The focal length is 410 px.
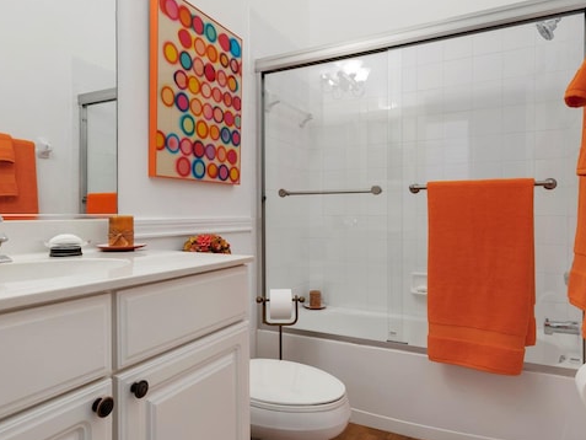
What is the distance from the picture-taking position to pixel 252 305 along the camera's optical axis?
213 cm

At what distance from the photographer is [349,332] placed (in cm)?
205

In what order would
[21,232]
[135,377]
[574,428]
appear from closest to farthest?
1. [135,377]
2. [21,232]
3. [574,428]

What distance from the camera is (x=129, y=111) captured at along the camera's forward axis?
139cm

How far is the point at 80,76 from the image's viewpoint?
1.21m

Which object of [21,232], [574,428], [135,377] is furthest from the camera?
[574,428]

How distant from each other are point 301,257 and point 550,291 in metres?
1.23

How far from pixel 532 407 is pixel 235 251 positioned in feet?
4.52

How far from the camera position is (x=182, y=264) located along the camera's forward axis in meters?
0.91

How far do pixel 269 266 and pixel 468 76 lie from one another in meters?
1.37

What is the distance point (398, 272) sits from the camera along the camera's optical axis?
7.01 feet

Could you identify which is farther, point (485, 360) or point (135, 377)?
point (485, 360)

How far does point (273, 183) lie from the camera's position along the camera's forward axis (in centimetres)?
222

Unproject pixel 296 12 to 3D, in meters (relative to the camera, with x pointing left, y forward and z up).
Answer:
(-0.02, 2.62, 1.34)

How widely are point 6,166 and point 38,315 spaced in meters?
0.65

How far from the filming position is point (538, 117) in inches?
72.0

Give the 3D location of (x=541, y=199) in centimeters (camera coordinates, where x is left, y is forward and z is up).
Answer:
(-105, 176, 9)

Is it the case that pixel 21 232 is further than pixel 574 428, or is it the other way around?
pixel 574 428

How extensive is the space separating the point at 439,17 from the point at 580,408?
212cm

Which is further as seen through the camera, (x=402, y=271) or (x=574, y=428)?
(x=402, y=271)

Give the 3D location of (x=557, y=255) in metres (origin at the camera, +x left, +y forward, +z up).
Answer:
(-1.15, 1.82, -0.15)

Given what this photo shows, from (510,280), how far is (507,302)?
0.08 meters

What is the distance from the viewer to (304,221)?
238 centimetres
